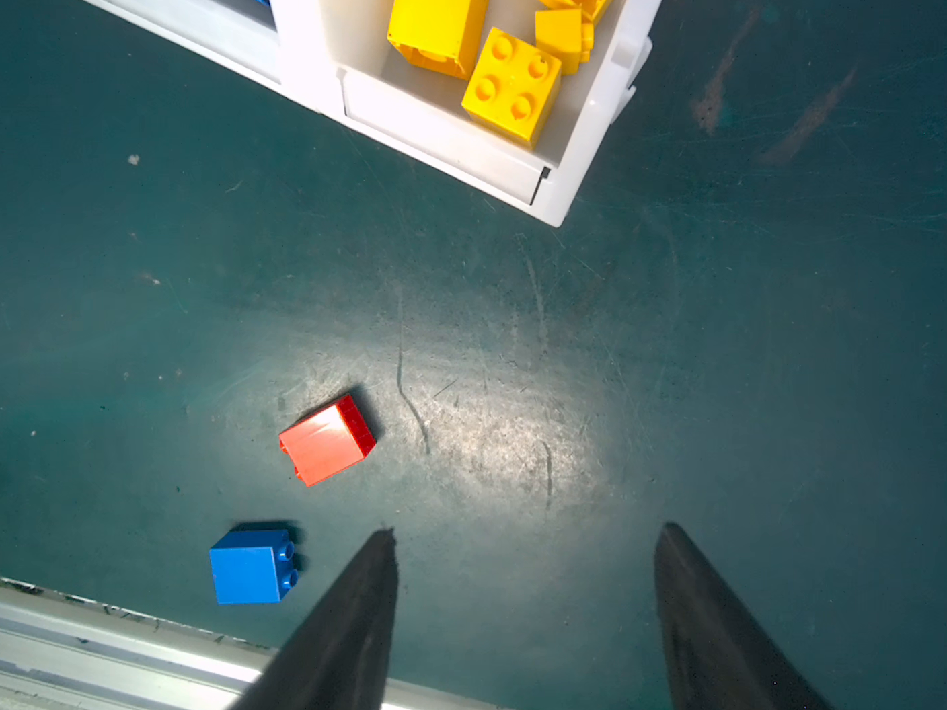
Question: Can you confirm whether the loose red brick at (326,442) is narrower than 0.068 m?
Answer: yep

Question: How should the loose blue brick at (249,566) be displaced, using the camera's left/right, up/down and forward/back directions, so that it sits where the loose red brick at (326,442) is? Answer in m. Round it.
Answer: 0.05 m to the right, 0.07 m up, 0.01 m back

